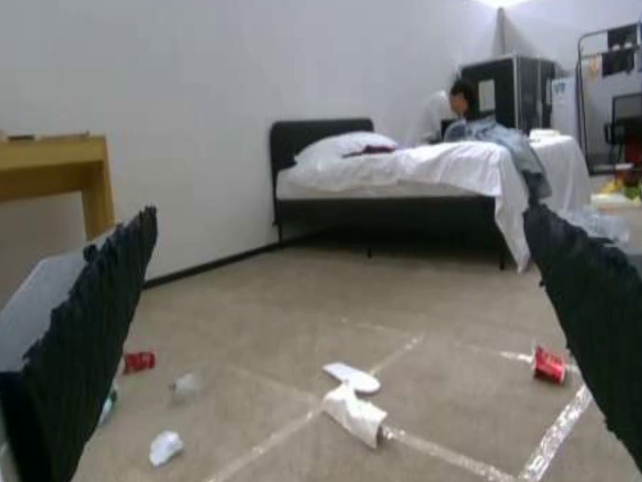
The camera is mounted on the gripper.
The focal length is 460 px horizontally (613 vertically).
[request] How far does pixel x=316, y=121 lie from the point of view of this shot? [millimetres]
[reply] 4229
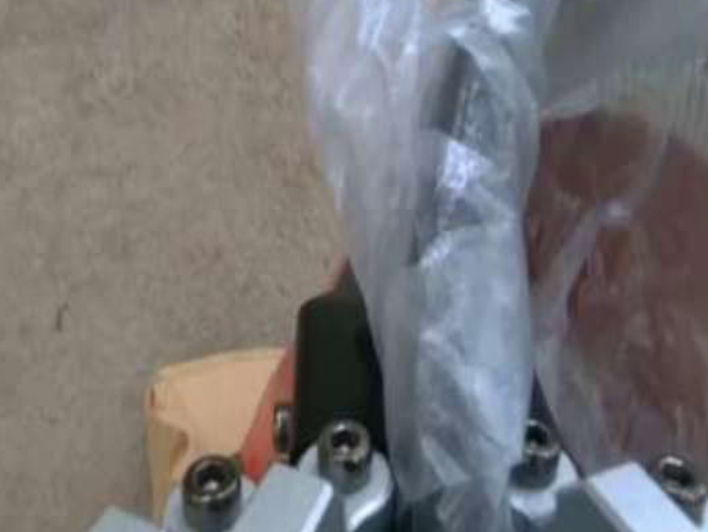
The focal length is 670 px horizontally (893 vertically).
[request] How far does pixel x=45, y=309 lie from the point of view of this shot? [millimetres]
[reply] 407
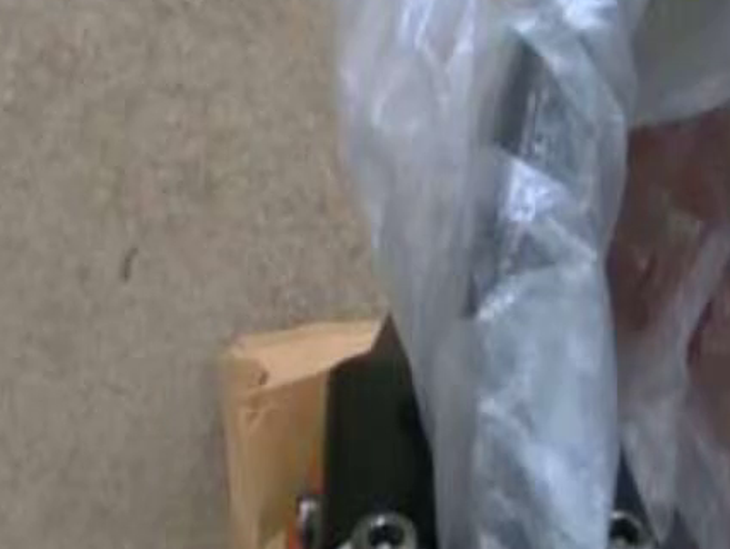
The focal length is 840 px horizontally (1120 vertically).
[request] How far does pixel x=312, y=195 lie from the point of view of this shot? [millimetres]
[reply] 456
